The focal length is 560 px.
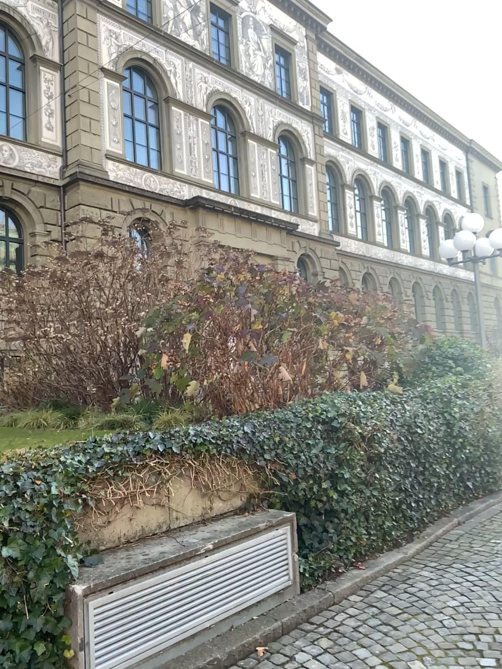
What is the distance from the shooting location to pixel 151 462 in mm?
3480

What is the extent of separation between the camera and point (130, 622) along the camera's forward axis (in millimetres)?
2850

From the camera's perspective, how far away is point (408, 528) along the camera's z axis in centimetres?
493

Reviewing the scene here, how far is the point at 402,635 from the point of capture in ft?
10.8

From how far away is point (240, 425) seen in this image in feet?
13.7

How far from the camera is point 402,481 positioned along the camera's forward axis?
496 cm

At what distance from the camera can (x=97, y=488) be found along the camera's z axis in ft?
10.4

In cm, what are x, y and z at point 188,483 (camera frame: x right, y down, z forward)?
(-41, 104, 372)

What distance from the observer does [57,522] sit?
107 inches

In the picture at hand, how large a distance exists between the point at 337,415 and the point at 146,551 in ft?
7.46

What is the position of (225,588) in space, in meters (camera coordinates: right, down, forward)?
(-0.15, 1.59, 3.39)

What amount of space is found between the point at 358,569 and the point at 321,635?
39.8 inches

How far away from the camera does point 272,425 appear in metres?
4.32

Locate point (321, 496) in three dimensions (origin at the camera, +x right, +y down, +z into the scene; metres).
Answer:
(0.57, 1.34, 4.39)

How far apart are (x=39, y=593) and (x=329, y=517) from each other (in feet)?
8.23

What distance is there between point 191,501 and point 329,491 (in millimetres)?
1227
